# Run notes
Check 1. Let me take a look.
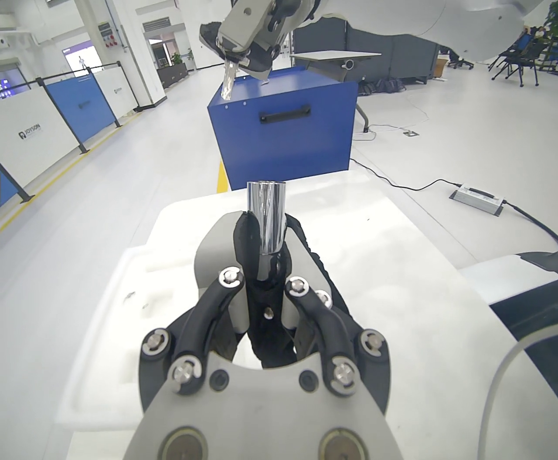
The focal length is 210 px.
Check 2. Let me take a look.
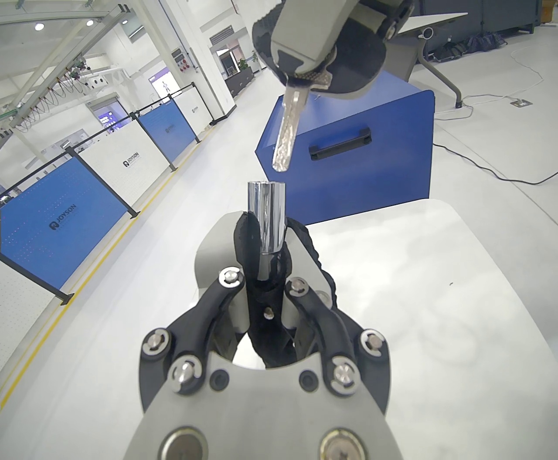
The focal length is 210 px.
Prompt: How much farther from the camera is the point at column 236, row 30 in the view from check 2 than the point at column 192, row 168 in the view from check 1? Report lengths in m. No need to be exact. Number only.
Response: 3.6

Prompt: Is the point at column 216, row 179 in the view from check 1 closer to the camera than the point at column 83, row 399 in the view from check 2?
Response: No.

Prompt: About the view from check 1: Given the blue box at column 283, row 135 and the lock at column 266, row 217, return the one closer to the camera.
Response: lock

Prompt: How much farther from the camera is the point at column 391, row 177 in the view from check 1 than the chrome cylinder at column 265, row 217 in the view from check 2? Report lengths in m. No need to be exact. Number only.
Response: 1.5

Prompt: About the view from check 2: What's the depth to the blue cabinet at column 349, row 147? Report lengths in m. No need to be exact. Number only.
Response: 0.5

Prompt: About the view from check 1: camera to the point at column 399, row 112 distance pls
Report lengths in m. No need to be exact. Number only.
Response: 2.6

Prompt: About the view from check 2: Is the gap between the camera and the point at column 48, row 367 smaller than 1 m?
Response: No.

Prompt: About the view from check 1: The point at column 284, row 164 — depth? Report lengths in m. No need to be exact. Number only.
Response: 0.6

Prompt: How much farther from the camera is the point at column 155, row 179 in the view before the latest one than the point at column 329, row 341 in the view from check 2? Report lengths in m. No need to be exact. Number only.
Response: 2.1

